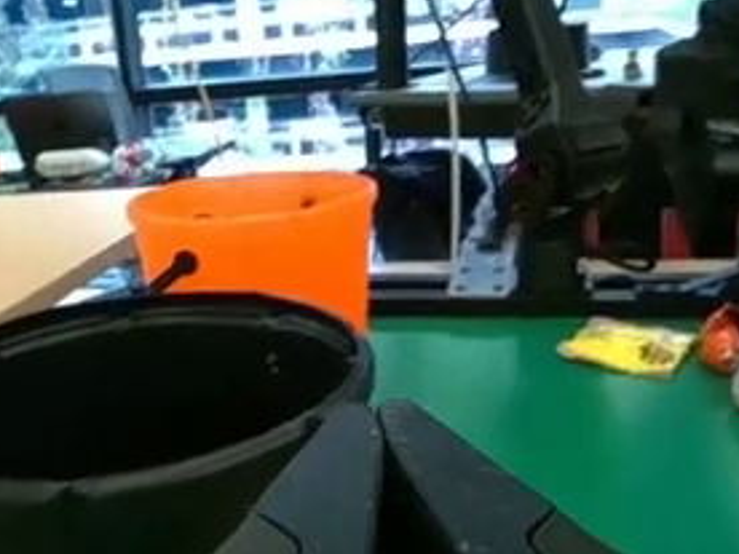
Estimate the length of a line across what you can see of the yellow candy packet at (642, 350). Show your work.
True size ≈ 7.8 cm
Edge pixels: (571, 338), (684, 358)
Size in the image = √((684 − 571)² + (358 − 338)²) = 115 px
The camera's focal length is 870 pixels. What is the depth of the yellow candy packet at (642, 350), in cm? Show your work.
Depth = focal length × true size / size in the image = 870 × 7.8 / 115 = 59.0 cm
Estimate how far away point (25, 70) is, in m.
3.579
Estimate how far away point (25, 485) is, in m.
0.229
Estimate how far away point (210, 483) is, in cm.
23.0
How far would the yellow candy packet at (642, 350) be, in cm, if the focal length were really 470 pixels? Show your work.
Depth = focal length × true size / size in the image = 470 × 7.8 / 115 = 31.9 cm
